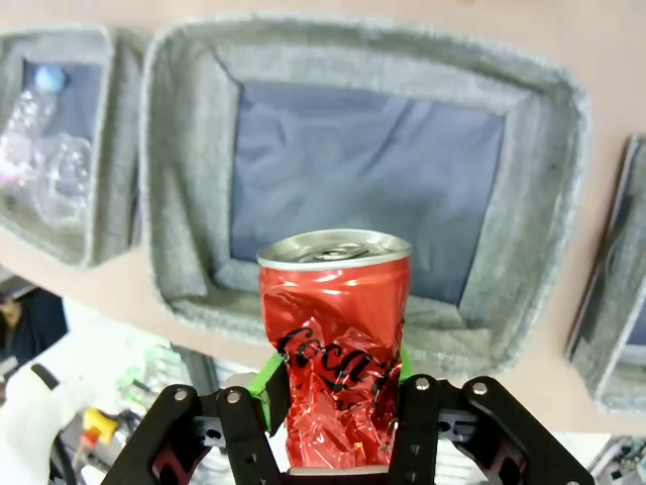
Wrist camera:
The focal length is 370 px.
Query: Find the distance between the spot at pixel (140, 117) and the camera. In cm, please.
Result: 21.5 centimetres
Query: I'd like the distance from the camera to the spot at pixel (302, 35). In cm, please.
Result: 21.7 centimetres
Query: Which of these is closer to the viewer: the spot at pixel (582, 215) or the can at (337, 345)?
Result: the can at (337, 345)
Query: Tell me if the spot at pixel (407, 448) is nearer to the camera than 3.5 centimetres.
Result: no
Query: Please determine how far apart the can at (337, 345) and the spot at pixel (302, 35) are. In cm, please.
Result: 19.9 centimetres
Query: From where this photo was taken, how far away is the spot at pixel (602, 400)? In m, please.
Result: 0.220 metres
